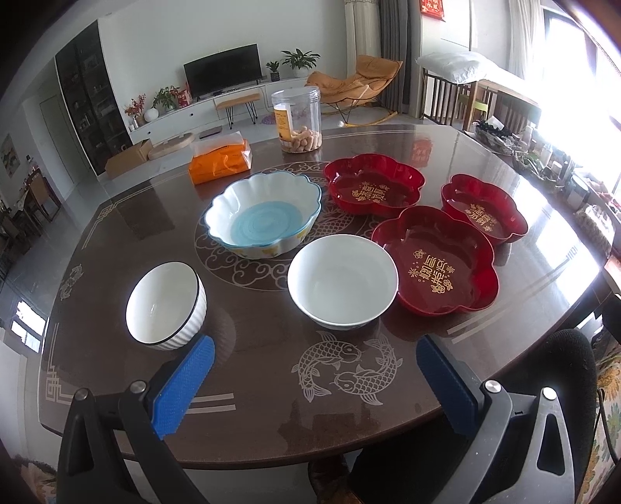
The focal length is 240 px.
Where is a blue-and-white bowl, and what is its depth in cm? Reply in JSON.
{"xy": [264, 214], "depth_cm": 38.2}
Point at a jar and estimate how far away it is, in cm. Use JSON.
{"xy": [296, 107], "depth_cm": 45.1}
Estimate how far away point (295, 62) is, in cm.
194.9
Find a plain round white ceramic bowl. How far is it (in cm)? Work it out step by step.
Location: (344, 280)
Opposite edges: (307, 315), (378, 245)
Size in pixels = √((378 - 307)² + (315 - 245)²) = 100 px
Actual size ≈ 11.1 cm
Distance = focal length × actual size / size in pixels = 240 × 11.1 / 100 = 26.6 cm
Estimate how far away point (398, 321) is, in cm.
26.2
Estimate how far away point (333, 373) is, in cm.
23.3
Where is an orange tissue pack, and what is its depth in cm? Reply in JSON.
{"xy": [221, 156], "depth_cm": 47.0}
